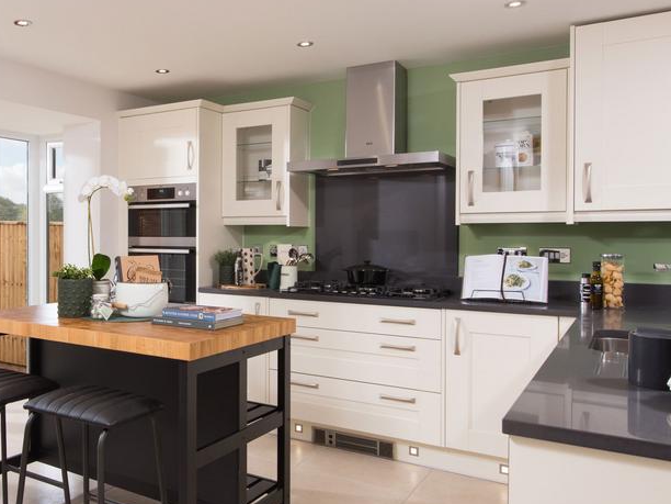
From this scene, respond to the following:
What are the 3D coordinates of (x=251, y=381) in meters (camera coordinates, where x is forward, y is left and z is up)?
(4.22, 0.57, -0.87)

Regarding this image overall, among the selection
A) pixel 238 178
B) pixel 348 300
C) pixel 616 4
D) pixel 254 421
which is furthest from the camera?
pixel 238 178

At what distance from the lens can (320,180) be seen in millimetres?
4577

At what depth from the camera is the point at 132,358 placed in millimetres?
2674

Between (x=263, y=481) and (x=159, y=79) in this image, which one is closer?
(x=263, y=481)

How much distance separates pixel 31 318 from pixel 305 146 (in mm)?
2508

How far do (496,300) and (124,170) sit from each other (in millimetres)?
2785

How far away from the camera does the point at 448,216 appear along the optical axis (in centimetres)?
419

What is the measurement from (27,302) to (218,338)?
3.59m

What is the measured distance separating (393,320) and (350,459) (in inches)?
33.8

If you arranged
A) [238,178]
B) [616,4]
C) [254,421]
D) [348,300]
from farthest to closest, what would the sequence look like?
[238,178] > [348,300] > [616,4] > [254,421]

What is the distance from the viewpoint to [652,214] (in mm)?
3356

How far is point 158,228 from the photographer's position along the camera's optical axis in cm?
456

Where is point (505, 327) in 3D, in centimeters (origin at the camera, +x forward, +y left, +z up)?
(346, -87, -40)

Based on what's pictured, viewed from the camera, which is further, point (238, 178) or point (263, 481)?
point (238, 178)

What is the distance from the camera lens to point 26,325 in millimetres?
2412

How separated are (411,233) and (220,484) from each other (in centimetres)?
228

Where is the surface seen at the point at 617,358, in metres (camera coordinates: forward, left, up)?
(2.06, -0.85, -0.33)

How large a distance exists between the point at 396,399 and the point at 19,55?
9.96ft

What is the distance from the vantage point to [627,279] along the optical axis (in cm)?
376

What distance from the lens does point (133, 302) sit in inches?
102

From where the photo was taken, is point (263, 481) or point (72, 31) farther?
point (72, 31)

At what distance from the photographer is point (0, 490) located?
303cm
